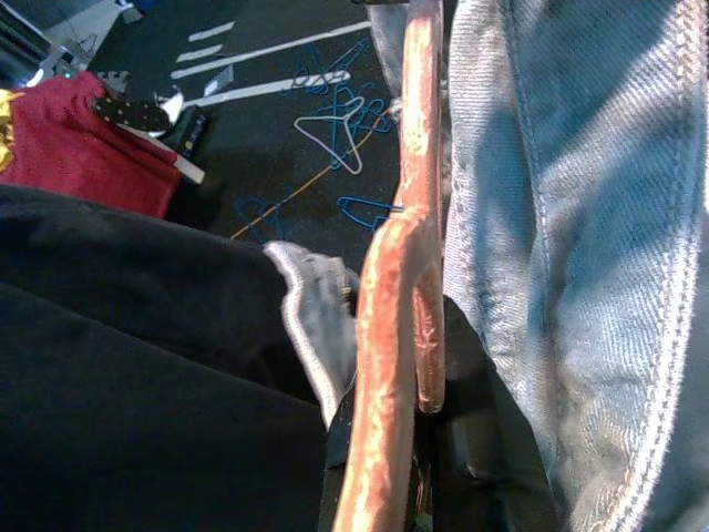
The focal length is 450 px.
### I'd like to know how much farther the spot at pixel (121, 144) is than the spot at pixel (515, 154) from where the camera is. (in cm) Return JSON.
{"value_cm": 96.4}

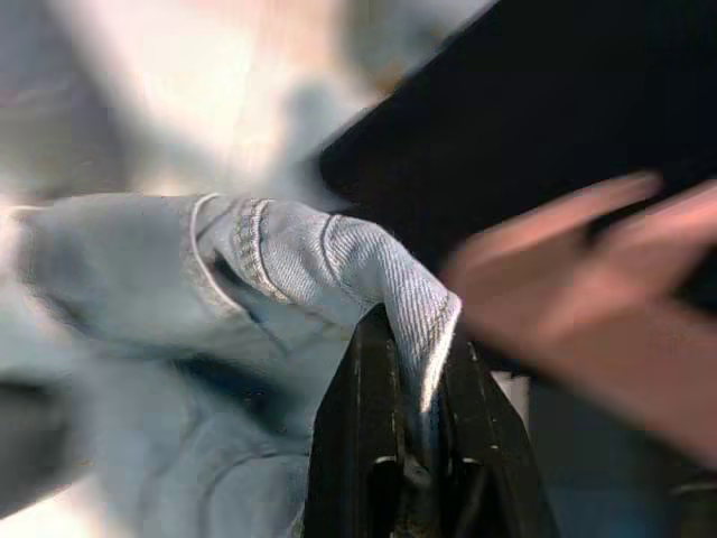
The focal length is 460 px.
### I'd like to know how much farther the spot at pixel (260, 25) is than the spot at pixel (471, 508) from where the camera is. (in cm) Return JSON.
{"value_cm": 77.3}

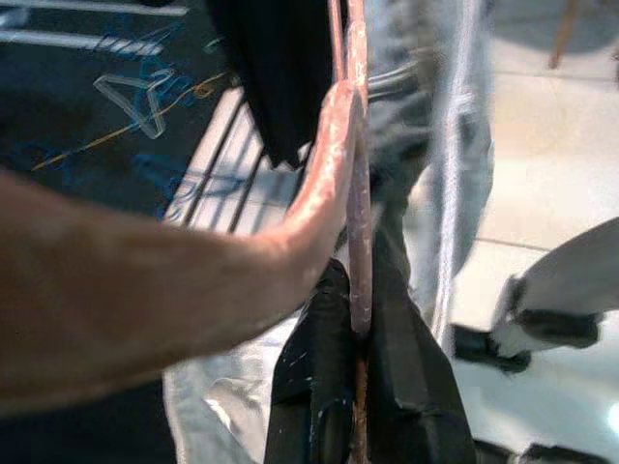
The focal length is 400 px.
### I'd like to know how much farther the spot at pixel (233, 167) is than the spot at pixel (197, 306) from where the camera is. (in cm) Return JSON.
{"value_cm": 95.2}

